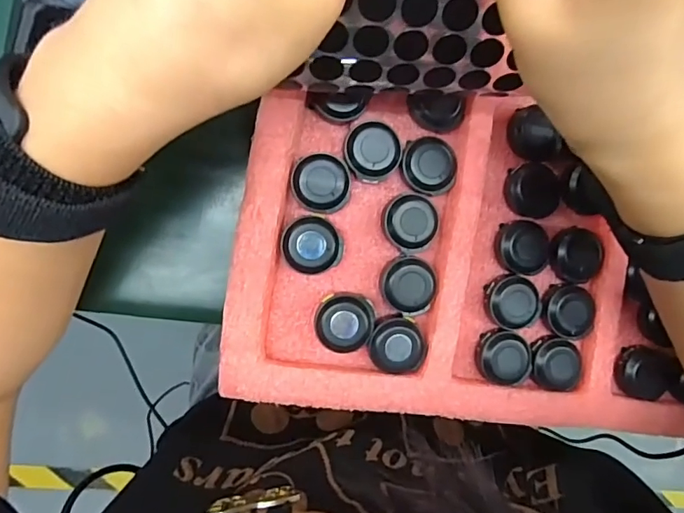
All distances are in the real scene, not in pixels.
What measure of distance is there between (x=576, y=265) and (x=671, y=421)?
0.109 m

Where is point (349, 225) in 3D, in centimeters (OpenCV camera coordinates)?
(0.4, -1.7, 25.5)

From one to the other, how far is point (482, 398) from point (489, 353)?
24 mm

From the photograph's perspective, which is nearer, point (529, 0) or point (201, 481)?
point (529, 0)

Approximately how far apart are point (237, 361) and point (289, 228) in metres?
0.067

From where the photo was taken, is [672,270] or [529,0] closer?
[529,0]

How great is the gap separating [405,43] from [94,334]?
391 mm

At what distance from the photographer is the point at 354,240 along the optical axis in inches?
10.08

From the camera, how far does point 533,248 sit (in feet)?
0.850

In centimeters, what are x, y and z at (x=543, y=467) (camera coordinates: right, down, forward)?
(11.0, 11.5, 26.5)

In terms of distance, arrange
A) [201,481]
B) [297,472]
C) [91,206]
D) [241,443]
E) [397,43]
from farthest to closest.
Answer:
1. [241,443]
2. [201,481]
3. [297,472]
4. [397,43]
5. [91,206]

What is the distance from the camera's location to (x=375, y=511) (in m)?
0.203

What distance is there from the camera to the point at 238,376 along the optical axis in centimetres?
24.0

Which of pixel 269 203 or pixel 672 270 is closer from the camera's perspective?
pixel 672 270

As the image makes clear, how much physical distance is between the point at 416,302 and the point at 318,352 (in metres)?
0.057

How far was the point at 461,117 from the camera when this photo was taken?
0.828 ft

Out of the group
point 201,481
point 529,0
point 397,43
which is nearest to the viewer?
point 529,0

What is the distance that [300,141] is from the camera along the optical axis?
248mm

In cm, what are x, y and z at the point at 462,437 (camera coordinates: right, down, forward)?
(7.5, 11.0, 30.1)

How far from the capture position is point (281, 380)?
243 millimetres

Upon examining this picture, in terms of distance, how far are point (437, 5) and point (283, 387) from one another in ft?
0.598

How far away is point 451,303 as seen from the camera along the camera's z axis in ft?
0.821

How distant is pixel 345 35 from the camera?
18.1cm
